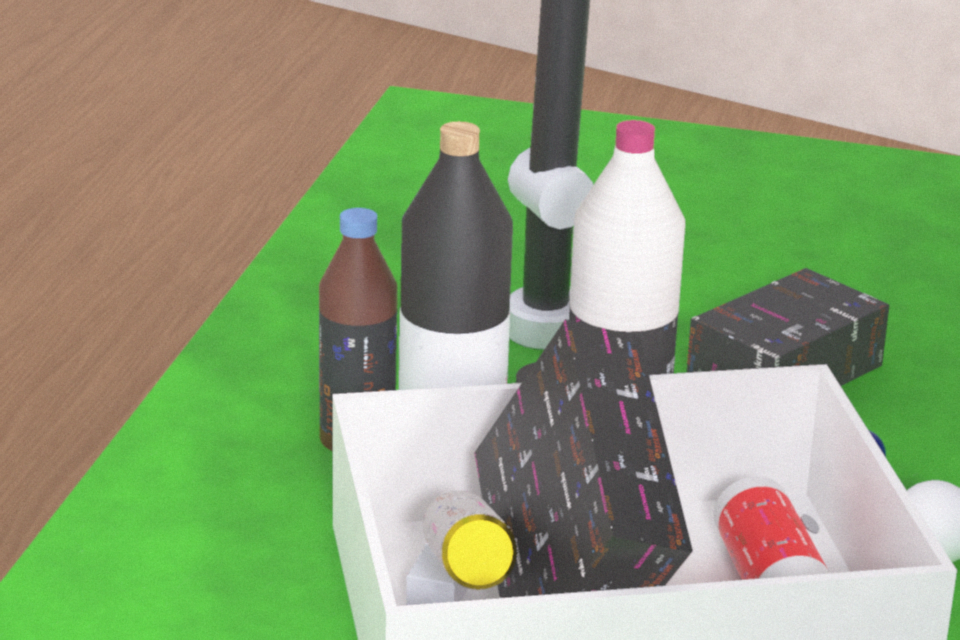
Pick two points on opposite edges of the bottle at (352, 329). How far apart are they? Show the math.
Physical span ≈ 6.3 cm
Edges: (319, 329), (396, 329)
Span in the image = 396 − 319 = 77 px
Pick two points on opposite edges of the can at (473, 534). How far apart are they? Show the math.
Physical span ≈ 5.1 cm
Edges: (442, 565), (496, 514)
Span in the image = √((496 − 442)² + (565 − 514)²) = 74 px
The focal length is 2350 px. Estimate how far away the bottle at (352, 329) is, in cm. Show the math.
Depth = focal length × physical span / span in the image = 2350 × 6.3 / 77 = 192.3 cm
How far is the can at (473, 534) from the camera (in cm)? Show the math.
Depth = focal length × physical span / span in the image = 2350 × 5.1 / 74 = 162.0 cm
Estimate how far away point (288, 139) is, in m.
4.417
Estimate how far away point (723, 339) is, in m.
2.059
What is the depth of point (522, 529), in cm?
170.8
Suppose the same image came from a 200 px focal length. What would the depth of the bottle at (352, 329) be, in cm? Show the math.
Depth = focal length × physical span / span in the image = 200 × 6.3 / 77 = 16.4 cm
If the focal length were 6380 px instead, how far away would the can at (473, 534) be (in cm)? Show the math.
Depth = focal length × physical span / span in the image = 6380 × 5.1 / 74 = 439.7 cm
